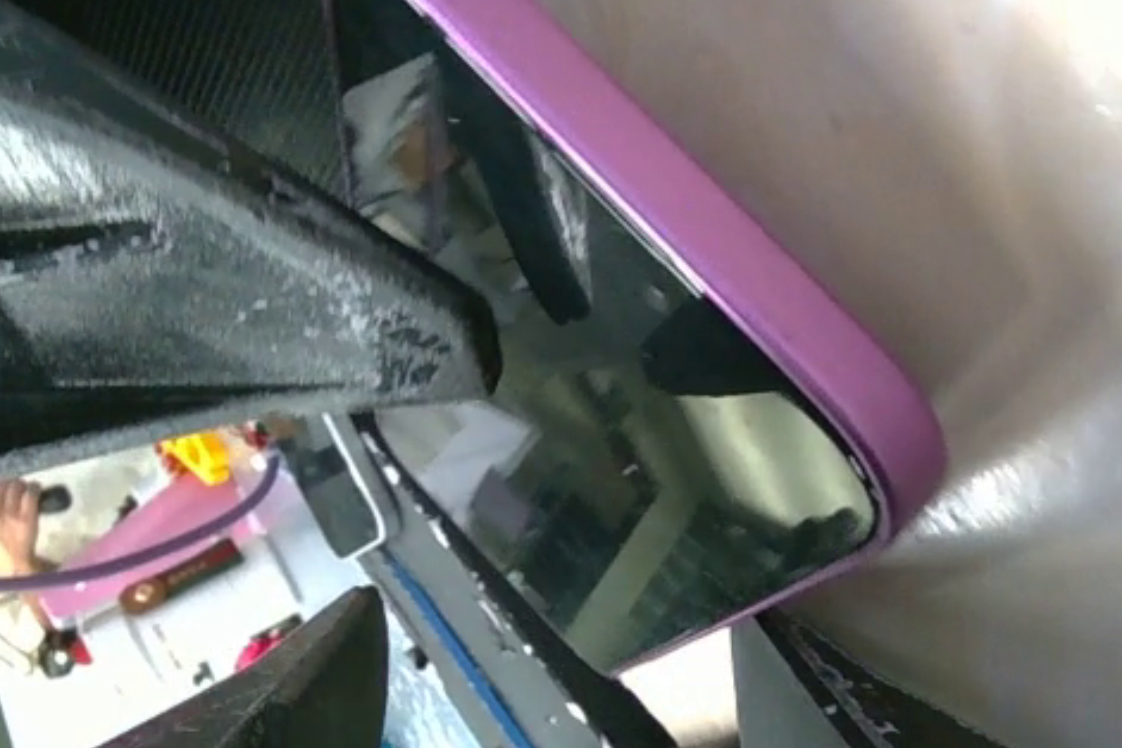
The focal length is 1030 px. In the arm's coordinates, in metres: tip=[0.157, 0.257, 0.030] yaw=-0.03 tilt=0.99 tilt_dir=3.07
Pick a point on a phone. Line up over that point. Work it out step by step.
Phone: at (699, 456)
Going straight down, the gripper lands at: (685, 540)
Gap right in the image ~ 0.021 m
Gap up in the image ~ 0.051 m
Image right, in the arm's axes = (cos(yaw), sin(yaw)) = (cos(-0.03), sin(-0.03)) = (1.000, -0.030)
Image up, in the arm's axes = (-sin(yaw), cos(yaw)) = (0.030, 1.000)
Move = gap right * image right + gap up * image up = 0.021 * (1.000, -0.030) + 0.051 * (0.030, 1.000) = (0.023, 0.050) m
New position = tip + move = (0.157, 0.257) + (0.023, 0.050) = (0.180, 0.307) m
Length of the move = sqrt(0.023**2 + 0.050**2) = 0.055 m
Lined up already (within 0.02 m)? 0.055 >= 0.02, so no
